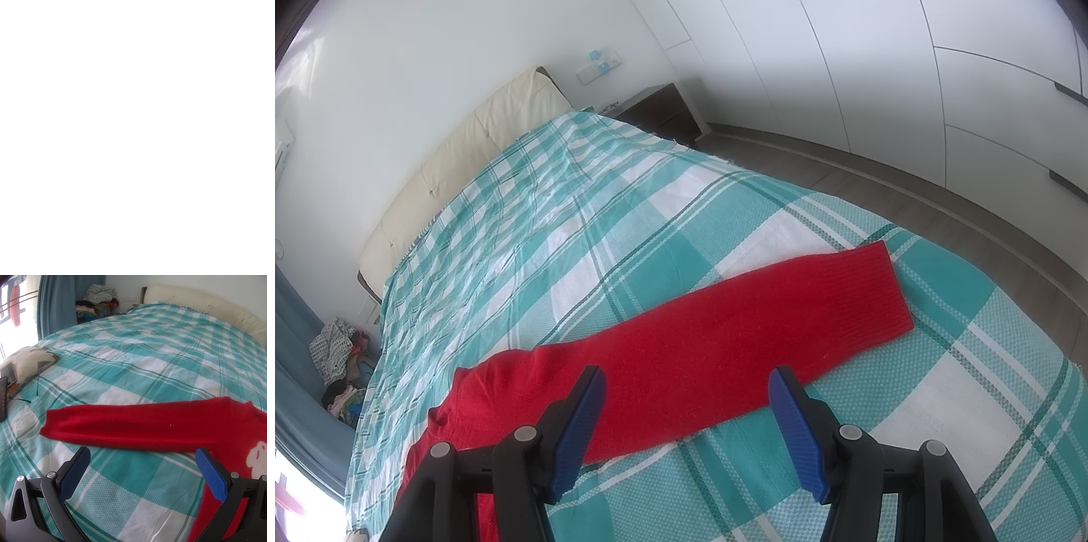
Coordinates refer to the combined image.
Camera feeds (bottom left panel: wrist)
Comparing the red sweater at (x=236, y=435) and the bed at (x=123, y=373), the more distant object is the bed.
From the camera's viewpoint, the farther of the spot at pixel (x=192, y=309) and the spot at pixel (x=120, y=442) is the spot at pixel (x=192, y=309).
Measured from the camera, the closer of the spot at pixel (x=134, y=362) and the spot at pixel (x=167, y=453) is the spot at pixel (x=167, y=453).
As the crow flies, the red sweater at (x=236, y=435) to the bed at (x=123, y=373) is 30.7 centimetres.
The camera's distance to the spot at pixel (x=239, y=439) is greater than its distance to the spot at pixel (x=205, y=486) by 4.0 centimetres.
The scene depth at the spot at pixel (x=130, y=426) is 21.8 centimetres.
